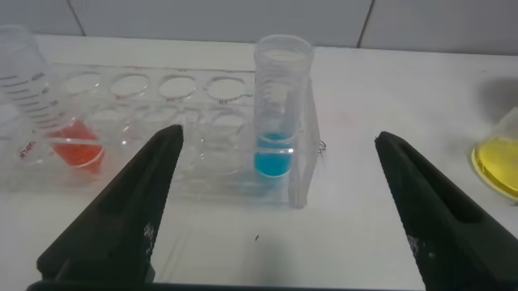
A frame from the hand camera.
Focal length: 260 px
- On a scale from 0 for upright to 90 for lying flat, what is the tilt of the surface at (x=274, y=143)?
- 12 degrees
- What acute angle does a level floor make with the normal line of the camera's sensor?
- 49 degrees
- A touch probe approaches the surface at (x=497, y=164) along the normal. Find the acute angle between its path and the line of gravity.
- 18 degrees
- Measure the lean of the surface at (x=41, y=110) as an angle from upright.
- 0 degrees
